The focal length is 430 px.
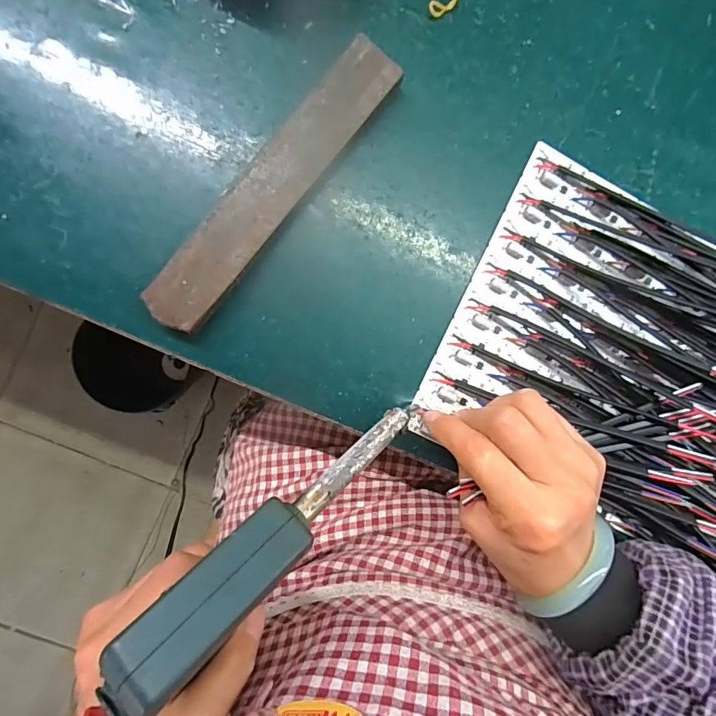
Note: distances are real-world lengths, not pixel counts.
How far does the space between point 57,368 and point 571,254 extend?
984 millimetres

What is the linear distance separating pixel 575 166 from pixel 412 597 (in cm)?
30.5

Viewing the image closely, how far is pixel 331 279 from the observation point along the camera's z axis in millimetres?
266

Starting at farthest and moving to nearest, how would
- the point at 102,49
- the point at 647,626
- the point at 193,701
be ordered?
1. the point at 102,49
2. the point at 647,626
3. the point at 193,701

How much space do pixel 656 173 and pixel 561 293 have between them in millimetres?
106

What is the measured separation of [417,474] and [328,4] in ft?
1.072

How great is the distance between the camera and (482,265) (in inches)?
10.75

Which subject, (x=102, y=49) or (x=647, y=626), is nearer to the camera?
(x=647, y=626)

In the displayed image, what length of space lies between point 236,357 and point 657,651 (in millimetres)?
272

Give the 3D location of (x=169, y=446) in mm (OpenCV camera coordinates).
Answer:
(-425, 199, 964)

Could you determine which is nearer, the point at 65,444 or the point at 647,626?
the point at 647,626

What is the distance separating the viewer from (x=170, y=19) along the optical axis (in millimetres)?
253

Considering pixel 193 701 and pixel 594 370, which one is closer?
pixel 193 701

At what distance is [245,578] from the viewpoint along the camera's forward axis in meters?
0.167

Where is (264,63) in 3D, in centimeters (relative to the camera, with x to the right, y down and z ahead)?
(-5.7, -17.9, 26.1)

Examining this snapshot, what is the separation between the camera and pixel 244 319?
26.1 centimetres

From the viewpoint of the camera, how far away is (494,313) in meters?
0.275

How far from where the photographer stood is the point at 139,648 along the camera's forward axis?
147mm

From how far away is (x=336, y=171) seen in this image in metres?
0.262

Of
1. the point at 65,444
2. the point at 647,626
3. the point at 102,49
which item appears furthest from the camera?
the point at 65,444

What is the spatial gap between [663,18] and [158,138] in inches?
13.34

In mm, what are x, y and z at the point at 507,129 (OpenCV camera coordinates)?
(96, -147, 276)

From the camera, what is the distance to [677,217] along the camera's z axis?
0.291m
